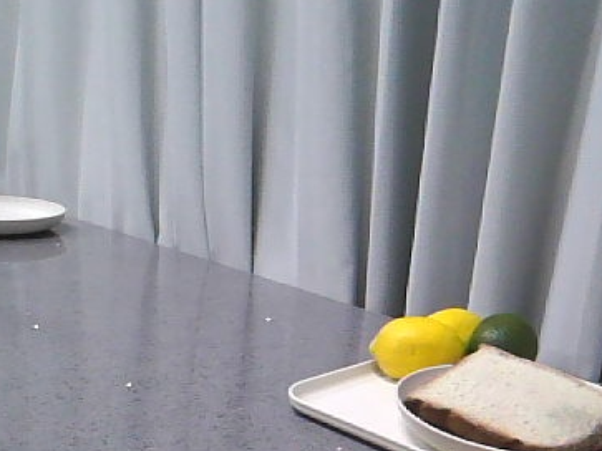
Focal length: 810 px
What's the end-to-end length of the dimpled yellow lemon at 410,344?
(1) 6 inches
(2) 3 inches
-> 2
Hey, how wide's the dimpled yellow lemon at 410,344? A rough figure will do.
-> 2 inches.
